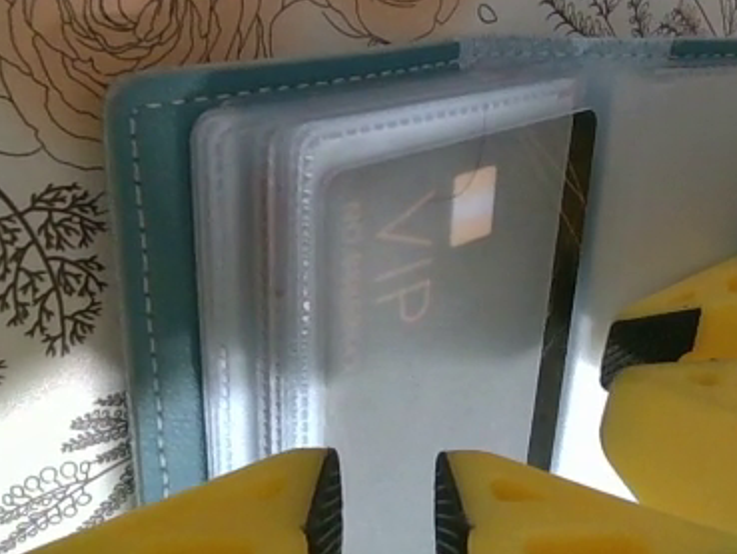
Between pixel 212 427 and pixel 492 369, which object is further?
pixel 492 369

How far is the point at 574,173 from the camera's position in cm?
12.4

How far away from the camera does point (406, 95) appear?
0.338ft

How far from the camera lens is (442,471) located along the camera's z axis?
3.46 inches

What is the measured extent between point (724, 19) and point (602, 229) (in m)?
0.072

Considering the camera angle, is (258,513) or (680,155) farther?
(680,155)

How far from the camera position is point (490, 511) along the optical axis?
0.075m

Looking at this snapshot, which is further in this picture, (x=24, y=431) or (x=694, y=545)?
(x=24, y=431)

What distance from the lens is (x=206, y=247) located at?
9.6 cm

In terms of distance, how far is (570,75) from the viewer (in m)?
0.117

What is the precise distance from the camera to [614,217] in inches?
5.22

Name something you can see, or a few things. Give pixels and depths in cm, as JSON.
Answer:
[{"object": "card holder", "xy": [150, 319], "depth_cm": 10.2}]

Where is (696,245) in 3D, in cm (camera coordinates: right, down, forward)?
(6.2, -0.6, 14.6)

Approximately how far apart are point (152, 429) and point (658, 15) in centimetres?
12.4

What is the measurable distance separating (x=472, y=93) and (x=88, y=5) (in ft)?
0.165

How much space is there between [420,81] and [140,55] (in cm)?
3.9

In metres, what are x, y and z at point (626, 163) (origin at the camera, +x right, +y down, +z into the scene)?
(0.043, -0.019, 0.129)

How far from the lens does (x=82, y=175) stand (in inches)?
3.81
